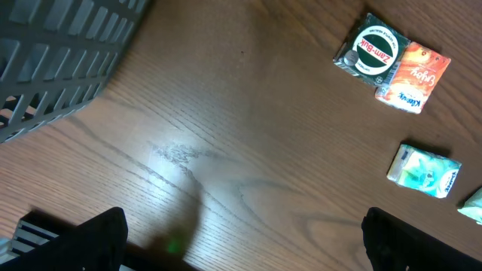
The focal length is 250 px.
Looking through the wrist camera, the vertical separation between the gripper's forward line and the grey basket at [61, 52] is 5.0 cm up.
The grey basket at [61, 52] lies to the gripper's left.
Depth-wise, along the approach, the grey basket at [61, 52] lies in front of the fingers by 11.0 cm.
